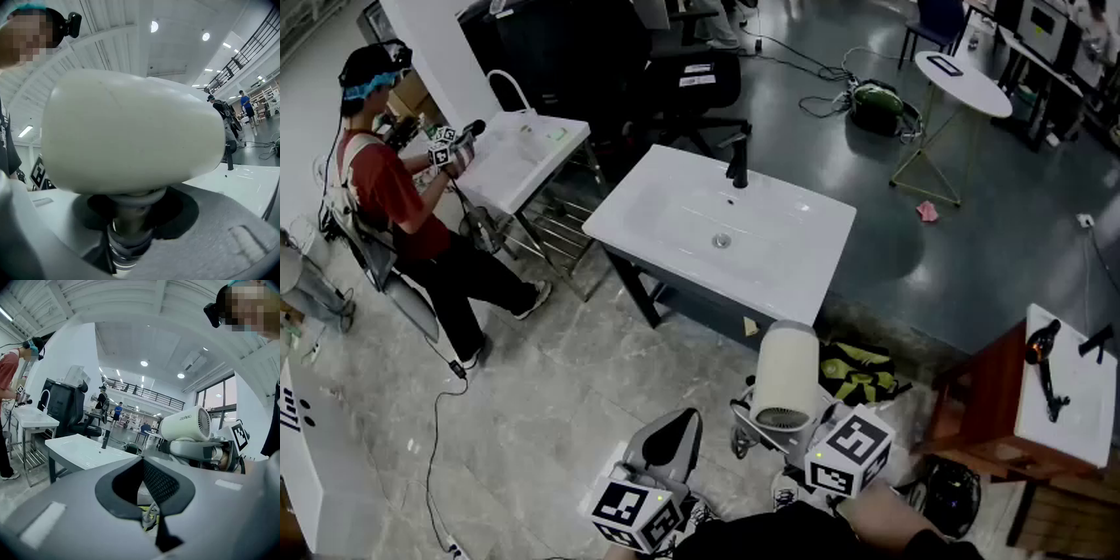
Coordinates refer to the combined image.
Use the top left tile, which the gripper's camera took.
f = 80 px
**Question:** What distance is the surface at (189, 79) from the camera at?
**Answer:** Roughly 492 cm

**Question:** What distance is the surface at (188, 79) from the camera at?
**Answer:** Roughly 495 cm

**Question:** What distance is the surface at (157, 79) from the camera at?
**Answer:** Roughly 302 cm

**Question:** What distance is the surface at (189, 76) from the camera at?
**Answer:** Roughly 476 cm

